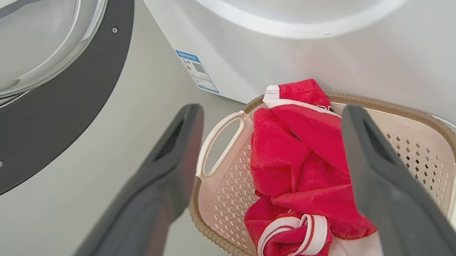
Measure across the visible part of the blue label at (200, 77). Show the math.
True size ≈ 10.7 cm
Opposite edges: (184, 52), (210, 92)
Size in the image = √((210 − 184)² + (92 − 52)²) = 48 px
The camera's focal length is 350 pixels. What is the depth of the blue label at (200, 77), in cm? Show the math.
Distance from the camera = focal length × true size ÷ size in the image = 350 × 10.7 ÷ 48 = 78.0 cm
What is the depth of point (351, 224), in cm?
39.6
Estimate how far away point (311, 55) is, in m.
0.48
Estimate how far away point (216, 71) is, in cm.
69.1
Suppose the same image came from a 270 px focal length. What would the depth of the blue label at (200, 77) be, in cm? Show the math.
Distance from the camera = focal length × true size ÷ size in the image = 270 × 10.7 ÷ 48 = 60.2 cm
